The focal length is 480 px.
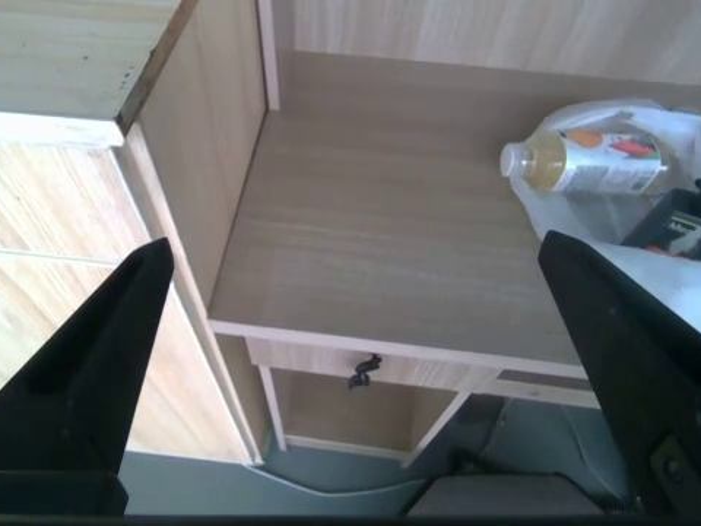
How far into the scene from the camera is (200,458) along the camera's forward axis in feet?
3.304

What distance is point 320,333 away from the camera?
1.573ft

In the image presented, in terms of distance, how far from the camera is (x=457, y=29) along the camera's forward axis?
0.705 meters

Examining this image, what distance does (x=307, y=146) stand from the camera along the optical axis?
0.629m

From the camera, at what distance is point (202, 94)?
0.395 meters

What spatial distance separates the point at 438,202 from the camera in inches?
23.37

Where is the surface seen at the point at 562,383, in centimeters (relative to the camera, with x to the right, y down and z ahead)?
(24.1, 13.8, 57.4)

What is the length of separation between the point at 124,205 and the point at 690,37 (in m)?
0.756

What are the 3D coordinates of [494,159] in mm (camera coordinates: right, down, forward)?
(183, -131, 644)

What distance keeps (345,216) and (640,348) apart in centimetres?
48.1

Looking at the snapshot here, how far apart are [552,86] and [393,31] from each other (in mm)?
246

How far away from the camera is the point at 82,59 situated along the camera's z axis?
0.938 feet

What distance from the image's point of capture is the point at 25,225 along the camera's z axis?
13.47 inches

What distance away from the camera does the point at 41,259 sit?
379 mm

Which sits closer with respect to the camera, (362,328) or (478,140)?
(362,328)

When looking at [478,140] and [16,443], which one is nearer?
[16,443]

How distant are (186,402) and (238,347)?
14.6 cm

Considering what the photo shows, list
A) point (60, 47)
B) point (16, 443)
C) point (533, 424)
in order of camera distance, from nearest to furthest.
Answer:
1. point (16, 443)
2. point (60, 47)
3. point (533, 424)

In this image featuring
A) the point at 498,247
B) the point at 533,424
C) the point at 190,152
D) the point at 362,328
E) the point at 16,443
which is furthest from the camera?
the point at 533,424

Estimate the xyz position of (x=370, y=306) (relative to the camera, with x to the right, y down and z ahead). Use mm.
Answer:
(20, 45, 503)

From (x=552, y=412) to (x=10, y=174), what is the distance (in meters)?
1.208

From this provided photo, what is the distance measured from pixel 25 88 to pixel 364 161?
41.1cm

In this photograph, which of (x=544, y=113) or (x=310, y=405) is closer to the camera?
(x=544, y=113)
